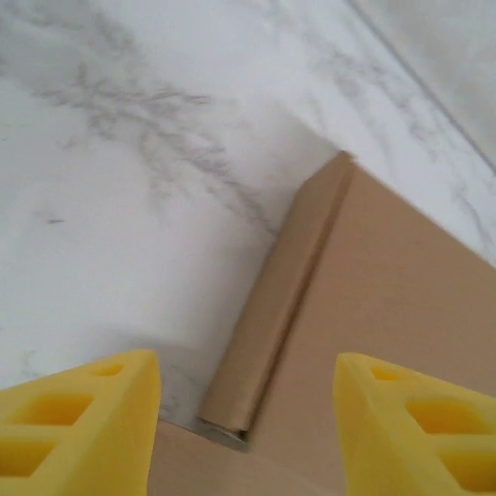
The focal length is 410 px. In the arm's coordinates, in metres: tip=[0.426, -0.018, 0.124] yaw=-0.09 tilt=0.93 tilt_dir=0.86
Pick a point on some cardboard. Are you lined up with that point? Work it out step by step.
Cardboard: at (392, 289)
Spot straight below the gripper: (95, 348)
Offset right in the image ≈ 0.138 m
Offset up in the image ≈ 0.032 m
Image right, in the arm's axes = (cos(yaw), sin(yaw)) = (cos(-0.09), sin(-0.09)) = (0.996, -0.090)
Image up, in the arm's axes = (-sin(yaw), cos(yaw)) = (0.090, 0.996)
Move = offset right · image right + offset up · image up = 0.138 · (0.996, -0.090) + 0.032 · (0.090, 0.996) = (0.140, 0.019) m
Goal = tip + move = (0.426, -0.018) + (0.140, 0.019) = (0.566, 0.001) m
Distance to move = √(0.140² + 0.019²) = 0.141 m
Lined up (within 0.02 m)? 0.141 ≥ 0.02, so no
